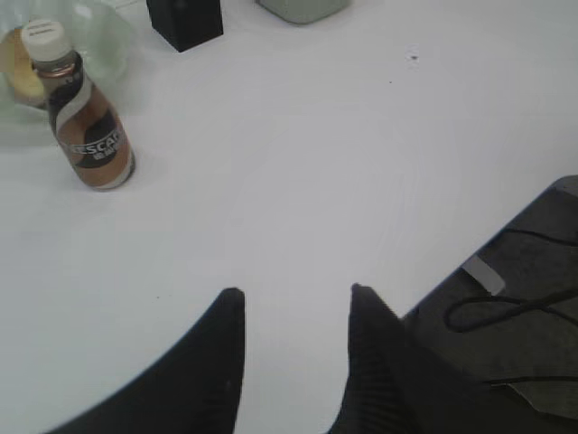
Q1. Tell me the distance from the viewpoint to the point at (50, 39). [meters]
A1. About 0.335 m

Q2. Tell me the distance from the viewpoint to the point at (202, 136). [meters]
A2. About 0.503 m

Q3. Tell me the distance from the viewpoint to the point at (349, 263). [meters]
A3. About 0.415 m

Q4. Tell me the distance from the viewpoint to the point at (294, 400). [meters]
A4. About 0.346 m

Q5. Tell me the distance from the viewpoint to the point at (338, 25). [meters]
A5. About 0.635 m

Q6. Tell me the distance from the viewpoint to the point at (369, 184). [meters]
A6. About 0.469 m

